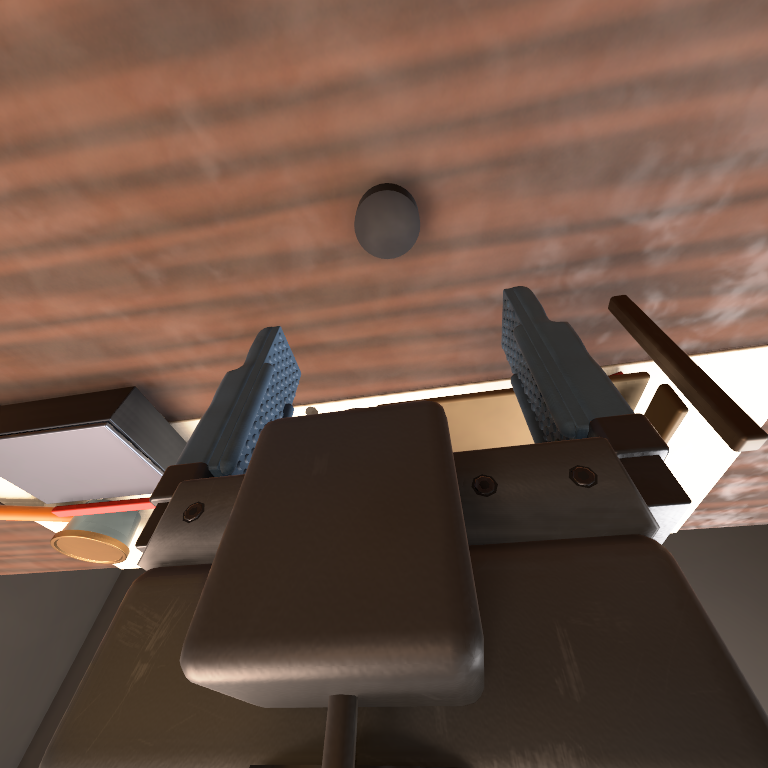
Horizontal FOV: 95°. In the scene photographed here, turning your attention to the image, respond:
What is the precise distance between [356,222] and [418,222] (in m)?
0.04

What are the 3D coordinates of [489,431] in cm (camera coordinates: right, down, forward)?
(6.2, 2.8, 20.6)

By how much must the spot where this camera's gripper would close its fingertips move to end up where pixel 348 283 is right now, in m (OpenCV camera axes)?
(-0.032, -0.059, 0.125)

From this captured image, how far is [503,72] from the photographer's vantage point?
0.640ft

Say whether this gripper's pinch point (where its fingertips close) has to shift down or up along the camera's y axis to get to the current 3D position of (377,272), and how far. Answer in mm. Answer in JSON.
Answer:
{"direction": "up", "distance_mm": 65}

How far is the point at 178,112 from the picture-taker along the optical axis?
209 millimetres

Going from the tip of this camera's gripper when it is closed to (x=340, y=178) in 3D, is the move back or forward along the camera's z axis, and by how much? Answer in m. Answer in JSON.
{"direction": "forward", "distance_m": 0.074}

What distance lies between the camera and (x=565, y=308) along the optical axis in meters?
0.29

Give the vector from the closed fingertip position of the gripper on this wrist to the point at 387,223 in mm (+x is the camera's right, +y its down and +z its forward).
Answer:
(-2, -81, 68)

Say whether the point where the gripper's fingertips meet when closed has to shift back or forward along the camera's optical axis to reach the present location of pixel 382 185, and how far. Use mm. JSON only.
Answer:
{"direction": "forward", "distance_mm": 72}

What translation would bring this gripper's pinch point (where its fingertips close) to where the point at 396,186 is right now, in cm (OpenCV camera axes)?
(0.4, -10.7, 7.2)

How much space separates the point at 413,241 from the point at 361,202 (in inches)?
1.65

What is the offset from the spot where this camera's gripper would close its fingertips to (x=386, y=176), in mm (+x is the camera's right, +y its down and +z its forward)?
(-2, -114, 73)

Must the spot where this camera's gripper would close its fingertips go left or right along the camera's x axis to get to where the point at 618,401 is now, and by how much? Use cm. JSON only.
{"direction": "right", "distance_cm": 5.5}

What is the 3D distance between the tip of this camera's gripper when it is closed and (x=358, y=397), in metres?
0.21

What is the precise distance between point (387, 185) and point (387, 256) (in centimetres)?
4.3

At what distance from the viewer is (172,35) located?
0.19m

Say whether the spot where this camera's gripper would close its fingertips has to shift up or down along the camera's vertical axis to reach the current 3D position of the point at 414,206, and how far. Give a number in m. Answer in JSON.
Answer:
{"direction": "up", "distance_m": 0.092}

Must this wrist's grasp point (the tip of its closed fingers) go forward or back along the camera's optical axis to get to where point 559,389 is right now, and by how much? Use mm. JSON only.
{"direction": "back", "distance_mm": 61}

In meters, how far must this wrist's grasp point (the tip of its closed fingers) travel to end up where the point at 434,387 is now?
0.20
